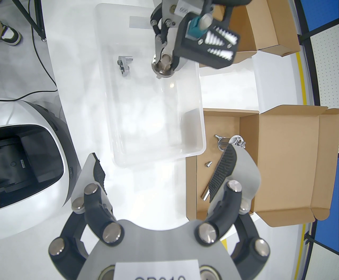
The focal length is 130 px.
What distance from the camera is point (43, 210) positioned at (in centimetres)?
50.6

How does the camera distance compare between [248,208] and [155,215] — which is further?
[155,215]

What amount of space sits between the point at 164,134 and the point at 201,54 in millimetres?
244

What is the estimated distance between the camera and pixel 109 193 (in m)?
0.326

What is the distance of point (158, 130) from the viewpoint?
35.0 centimetres

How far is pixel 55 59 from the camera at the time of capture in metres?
0.272

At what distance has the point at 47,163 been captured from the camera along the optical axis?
55.2 centimetres

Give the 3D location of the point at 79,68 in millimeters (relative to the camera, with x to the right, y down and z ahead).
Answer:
(-201, -164, 287)

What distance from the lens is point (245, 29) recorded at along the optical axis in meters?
0.344

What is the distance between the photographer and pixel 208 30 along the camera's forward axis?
121 millimetres

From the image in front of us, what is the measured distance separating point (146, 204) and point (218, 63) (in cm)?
36.6

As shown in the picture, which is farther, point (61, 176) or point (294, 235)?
point (294, 235)

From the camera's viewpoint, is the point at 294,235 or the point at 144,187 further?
the point at 294,235

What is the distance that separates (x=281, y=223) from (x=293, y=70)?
1.582 metres

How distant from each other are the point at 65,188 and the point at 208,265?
70.3 cm

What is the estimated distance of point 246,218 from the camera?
7.4 centimetres

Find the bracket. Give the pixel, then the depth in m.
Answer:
(124, 64), 0.297 m

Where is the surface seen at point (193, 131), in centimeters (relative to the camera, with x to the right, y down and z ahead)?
(6.8, -1.4, 30.5)
